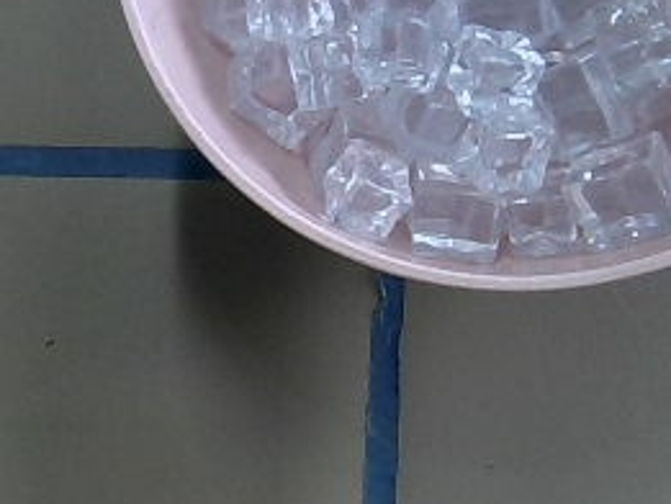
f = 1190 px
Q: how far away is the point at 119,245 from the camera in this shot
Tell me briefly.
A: I'd say 39.2 centimeters.
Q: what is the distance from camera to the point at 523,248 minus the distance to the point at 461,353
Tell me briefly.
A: Roughly -5.0 centimeters.
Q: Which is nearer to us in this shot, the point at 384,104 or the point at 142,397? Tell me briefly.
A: the point at 384,104
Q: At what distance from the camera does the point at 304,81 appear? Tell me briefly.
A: It's roughly 33.8 centimeters from the lens.
